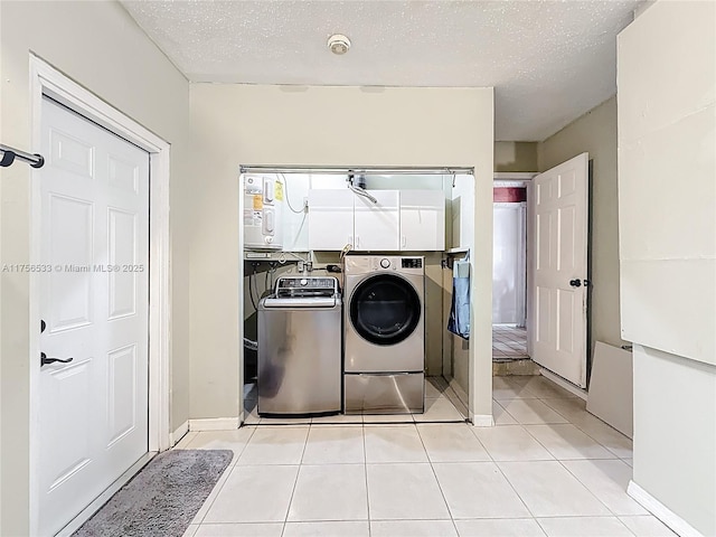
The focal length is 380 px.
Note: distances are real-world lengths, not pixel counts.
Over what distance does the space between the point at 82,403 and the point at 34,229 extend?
0.89 metres

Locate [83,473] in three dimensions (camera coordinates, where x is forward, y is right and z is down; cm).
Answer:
(181, -132, 98)

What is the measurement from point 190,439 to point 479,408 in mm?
2065

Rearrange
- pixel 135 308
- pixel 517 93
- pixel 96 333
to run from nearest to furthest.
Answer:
pixel 96 333 < pixel 135 308 < pixel 517 93

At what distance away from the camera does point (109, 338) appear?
6.55 feet

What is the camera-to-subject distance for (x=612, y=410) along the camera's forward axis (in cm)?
281

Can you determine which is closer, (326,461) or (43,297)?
(43,297)

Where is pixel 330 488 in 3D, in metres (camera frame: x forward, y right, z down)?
(2.01, -0.15, 1.17)

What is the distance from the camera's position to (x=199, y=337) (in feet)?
9.00

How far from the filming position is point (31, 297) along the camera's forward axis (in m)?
1.39

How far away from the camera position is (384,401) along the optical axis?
3006 mm

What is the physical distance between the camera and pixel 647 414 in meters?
1.83

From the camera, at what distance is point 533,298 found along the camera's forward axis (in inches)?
158

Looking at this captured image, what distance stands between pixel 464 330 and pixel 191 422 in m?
2.17

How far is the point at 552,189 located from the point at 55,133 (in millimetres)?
3757

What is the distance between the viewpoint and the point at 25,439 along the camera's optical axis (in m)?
1.37

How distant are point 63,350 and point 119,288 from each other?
19.0 inches

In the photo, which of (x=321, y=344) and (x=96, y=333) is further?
(x=321, y=344)

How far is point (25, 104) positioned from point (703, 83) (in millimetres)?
2556

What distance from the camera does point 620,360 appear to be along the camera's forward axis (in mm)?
2848

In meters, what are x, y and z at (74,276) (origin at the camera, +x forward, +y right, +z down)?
(1.74, -1.31, 0.04)

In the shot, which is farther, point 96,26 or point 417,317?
point 417,317

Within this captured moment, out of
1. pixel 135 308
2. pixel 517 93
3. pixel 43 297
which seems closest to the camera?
pixel 43 297
